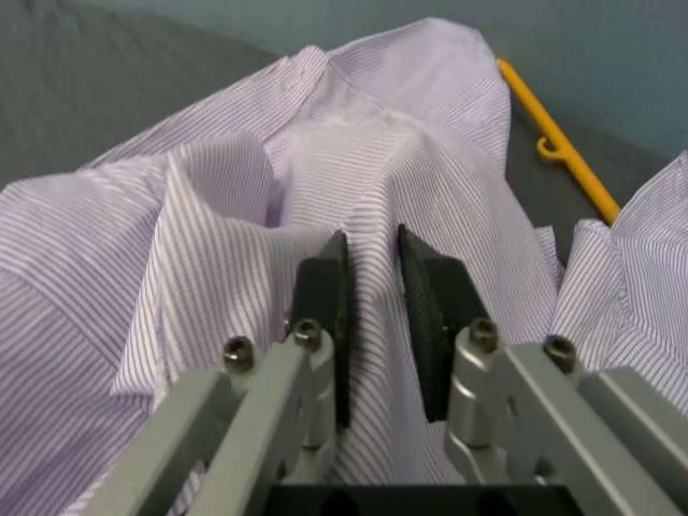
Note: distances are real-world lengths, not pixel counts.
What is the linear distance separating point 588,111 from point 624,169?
5.9 centimetres

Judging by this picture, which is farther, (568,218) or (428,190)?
(568,218)

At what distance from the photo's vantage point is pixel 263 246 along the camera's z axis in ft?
0.478

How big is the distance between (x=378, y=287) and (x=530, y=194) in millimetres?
235

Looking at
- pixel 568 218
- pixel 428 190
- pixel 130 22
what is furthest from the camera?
pixel 130 22

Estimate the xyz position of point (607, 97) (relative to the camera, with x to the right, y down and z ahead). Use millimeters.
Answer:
(272, -124, 351)

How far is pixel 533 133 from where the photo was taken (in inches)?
13.83

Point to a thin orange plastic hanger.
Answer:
[553, 134]

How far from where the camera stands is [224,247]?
0.459ft

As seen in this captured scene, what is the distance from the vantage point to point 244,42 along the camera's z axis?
1.504 ft

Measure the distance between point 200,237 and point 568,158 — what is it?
32.8 centimetres

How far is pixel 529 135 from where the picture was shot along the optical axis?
348 millimetres

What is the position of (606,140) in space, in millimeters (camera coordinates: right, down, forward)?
(277, -94, 359)

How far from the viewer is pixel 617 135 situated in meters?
0.366

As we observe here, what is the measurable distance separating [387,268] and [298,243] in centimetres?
4.1

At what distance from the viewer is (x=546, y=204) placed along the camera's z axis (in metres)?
0.304

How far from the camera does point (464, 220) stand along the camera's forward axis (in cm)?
18.7

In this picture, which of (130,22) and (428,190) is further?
(130,22)
